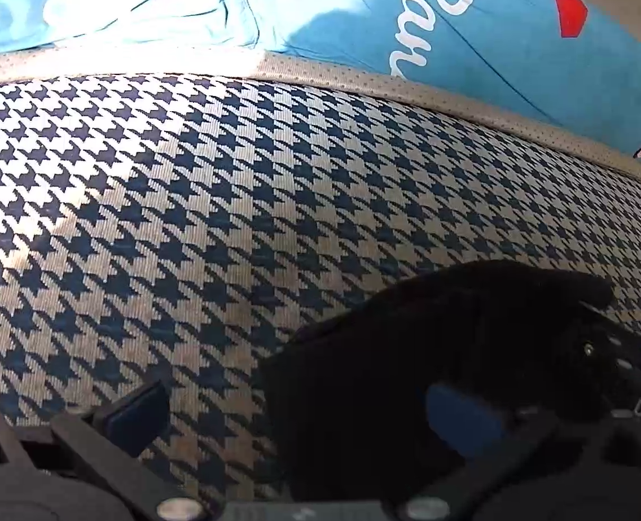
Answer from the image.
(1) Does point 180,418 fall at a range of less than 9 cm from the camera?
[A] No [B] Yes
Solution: [A] No
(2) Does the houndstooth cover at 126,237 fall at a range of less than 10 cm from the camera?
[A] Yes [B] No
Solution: [B] No
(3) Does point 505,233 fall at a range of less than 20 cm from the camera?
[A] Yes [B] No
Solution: [B] No
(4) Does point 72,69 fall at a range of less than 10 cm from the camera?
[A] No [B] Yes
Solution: [A] No
